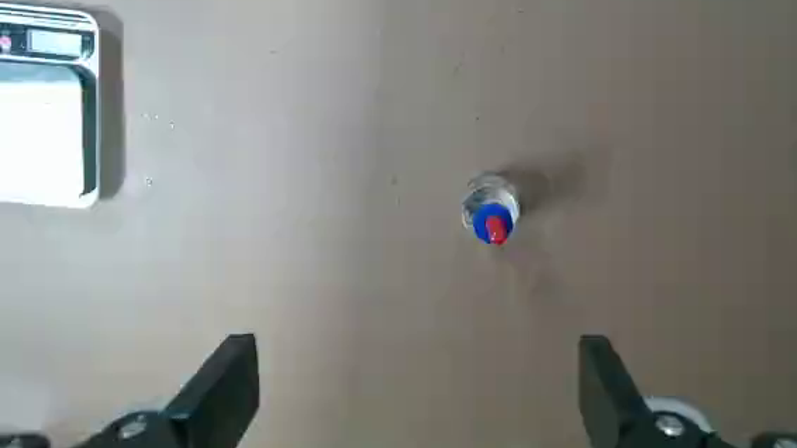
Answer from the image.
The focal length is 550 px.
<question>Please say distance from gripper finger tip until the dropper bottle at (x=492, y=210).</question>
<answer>329 millimetres</answer>
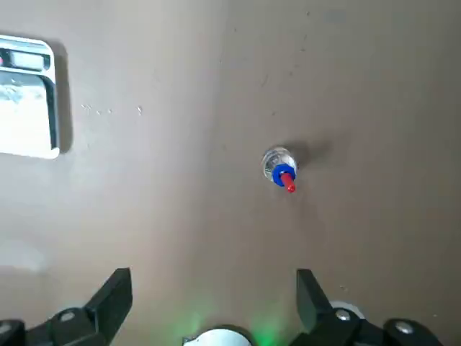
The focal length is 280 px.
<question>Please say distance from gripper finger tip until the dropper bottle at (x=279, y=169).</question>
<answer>294 millimetres</answer>
